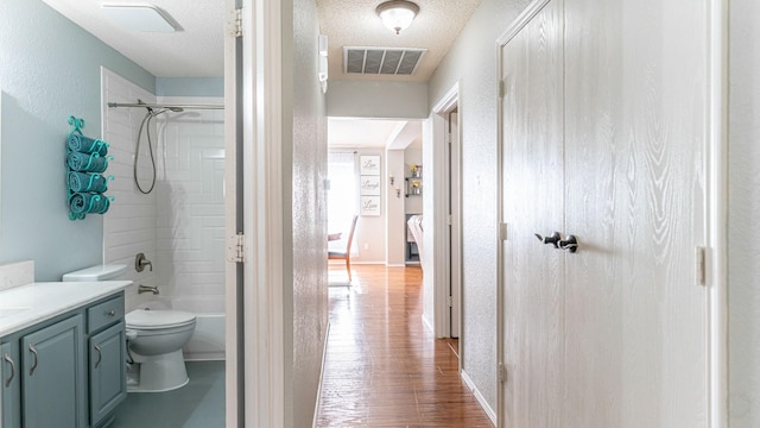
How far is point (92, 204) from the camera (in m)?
2.527
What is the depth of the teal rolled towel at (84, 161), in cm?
251.0
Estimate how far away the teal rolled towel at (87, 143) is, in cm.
252.7
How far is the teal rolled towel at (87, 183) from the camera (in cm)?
251.2
